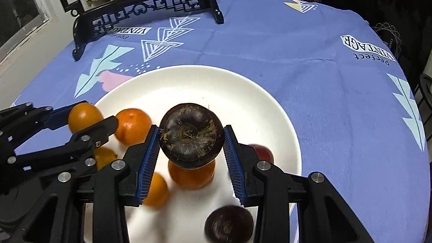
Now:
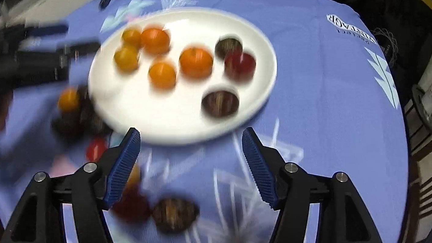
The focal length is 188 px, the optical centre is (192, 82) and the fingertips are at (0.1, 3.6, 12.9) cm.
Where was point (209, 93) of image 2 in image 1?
[214, 214]
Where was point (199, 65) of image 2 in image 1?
[197, 174]
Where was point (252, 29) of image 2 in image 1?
[259, 89]
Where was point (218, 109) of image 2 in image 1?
[227, 240]
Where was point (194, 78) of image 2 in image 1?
[193, 191]
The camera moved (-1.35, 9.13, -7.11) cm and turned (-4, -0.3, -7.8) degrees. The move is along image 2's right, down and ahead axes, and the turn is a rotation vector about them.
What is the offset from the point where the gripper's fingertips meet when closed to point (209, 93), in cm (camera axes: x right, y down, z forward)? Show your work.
Match in image 1: (214, 214)
Lens distortion: too large to triangulate
Depth by eye: about 20.2 cm
Right of the camera = (x - centre x) * depth / focal length = (209 - 192) * 20.2 / 188 = 1.8 cm
Down from the camera = (y - centre y) * depth / focal length = (93 - 82) * 20.2 / 188 = 1.2 cm
Offset = (right, down, depth) - fingertips = (1.8, 1.2, 20.2) - (0.1, 3.6, 12.9) = (1.7, -2.4, 7.3) cm
If I closed now, would that point be between the fingertips? no
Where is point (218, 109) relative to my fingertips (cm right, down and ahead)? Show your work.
Match in image 1: (227, 240)
Lens distortion: too large to triangulate
Depth by eye: about 18.7 cm
Right of the camera = (x - centre x) * depth / focal length = (218 - 192) * 18.7 / 188 = 2.6 cm
Down from the camera = (y - centre y) * depth / focal length = (109 - 82) * 18.7 / 188 = 2.7 cm
Offset = (right, down, depth) - fingertips = (2.6, 2.7, 18.7) - (0.1, 3.6, 12.9) = (2.5, -0.9, 5.8) cm
If I closed now, would that point be between the fingertips? no
